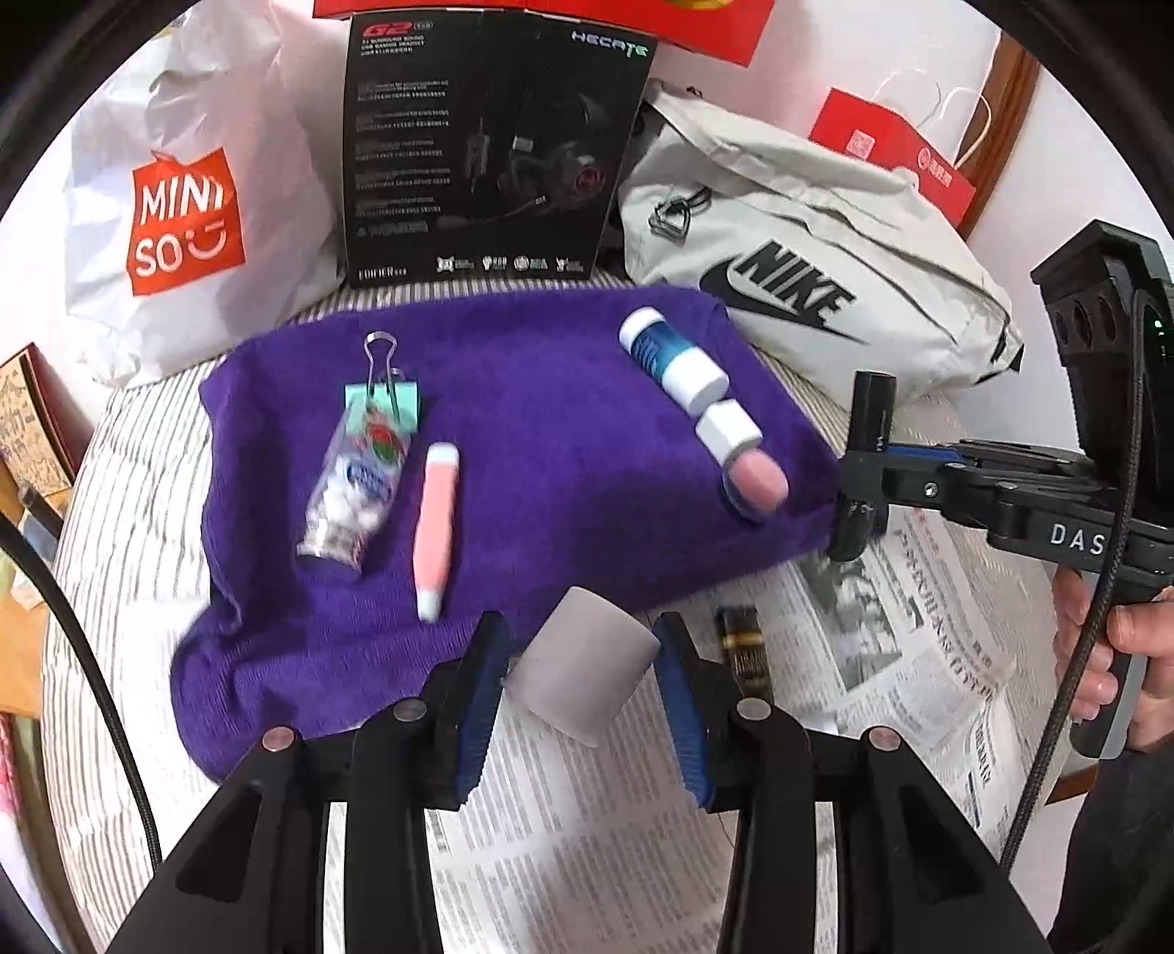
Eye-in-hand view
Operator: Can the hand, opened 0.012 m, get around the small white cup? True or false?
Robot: False.
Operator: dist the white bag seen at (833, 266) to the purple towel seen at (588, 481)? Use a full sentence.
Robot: In the real scene, the white bag seen at (833, 266) and the purple towel seen at (588, 481) are separated by 0.261 m, point to point.
